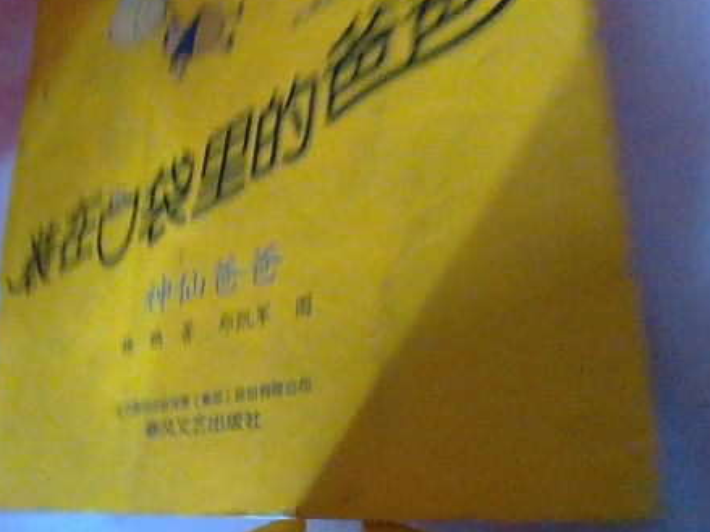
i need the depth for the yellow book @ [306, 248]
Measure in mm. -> Approx. 96mm.
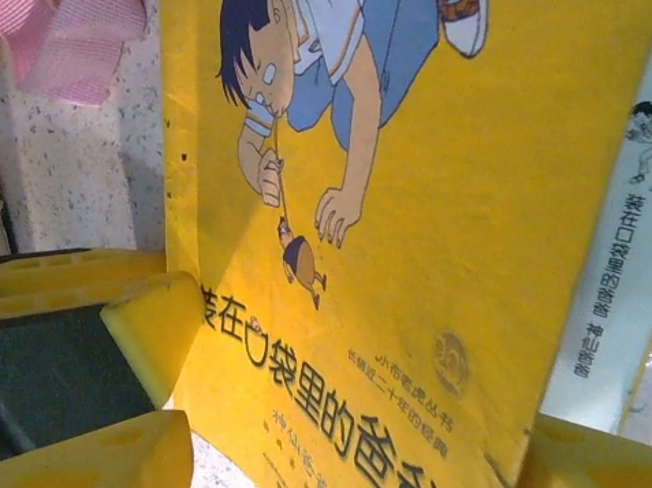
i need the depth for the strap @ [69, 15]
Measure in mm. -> Approx. 155mm.
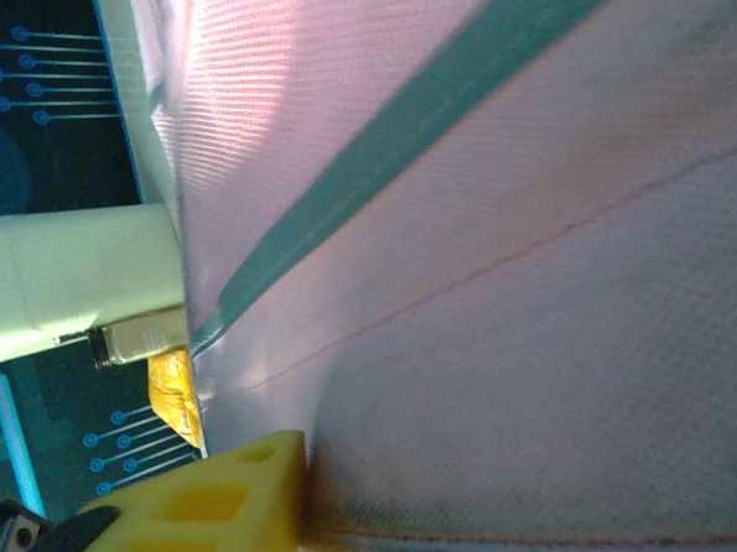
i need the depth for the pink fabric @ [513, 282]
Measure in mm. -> Approx. 66mm.
